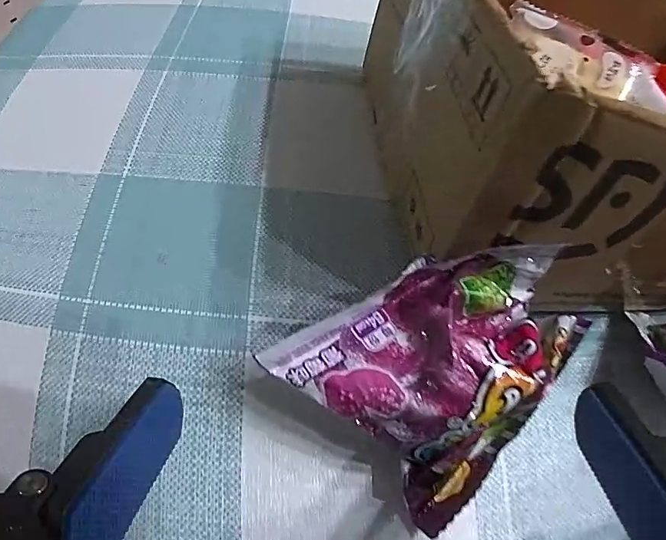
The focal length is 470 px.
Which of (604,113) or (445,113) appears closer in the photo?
(604,113)

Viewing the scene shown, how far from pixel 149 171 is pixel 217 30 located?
0.119 meters

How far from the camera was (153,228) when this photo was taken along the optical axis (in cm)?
17.9

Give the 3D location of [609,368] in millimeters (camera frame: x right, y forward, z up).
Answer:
(118, 176, -44)

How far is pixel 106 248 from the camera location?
171 millimetres

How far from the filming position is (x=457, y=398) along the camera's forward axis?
11.7 cm

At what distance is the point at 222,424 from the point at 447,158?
4.38 inches

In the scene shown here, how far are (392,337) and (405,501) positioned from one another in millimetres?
61

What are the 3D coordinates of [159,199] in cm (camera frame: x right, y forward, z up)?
(-7.3, 18.6, 2.8)

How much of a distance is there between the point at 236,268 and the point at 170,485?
0.082m

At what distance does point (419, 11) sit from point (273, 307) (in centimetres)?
12.4

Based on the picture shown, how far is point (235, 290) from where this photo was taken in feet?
0.562

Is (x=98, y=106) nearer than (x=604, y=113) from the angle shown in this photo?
No

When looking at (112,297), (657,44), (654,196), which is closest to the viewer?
(654,196)

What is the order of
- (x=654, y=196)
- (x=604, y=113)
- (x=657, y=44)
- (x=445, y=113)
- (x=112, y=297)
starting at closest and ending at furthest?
1. (x=604, y=113)
2. (x=654, y=196)
3. (x=445, y=113)
4. (x=112, y=297)
5. (x=657, y=44)

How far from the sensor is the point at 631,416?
3.33 inches

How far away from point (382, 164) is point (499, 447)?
135 millimetres

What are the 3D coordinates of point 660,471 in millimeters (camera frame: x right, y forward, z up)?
(59, 66, -39)

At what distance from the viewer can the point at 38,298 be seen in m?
0.155

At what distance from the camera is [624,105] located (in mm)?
91

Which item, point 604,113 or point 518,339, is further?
point 518,339

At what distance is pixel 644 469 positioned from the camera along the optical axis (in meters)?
0.070

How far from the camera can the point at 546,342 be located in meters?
0.138
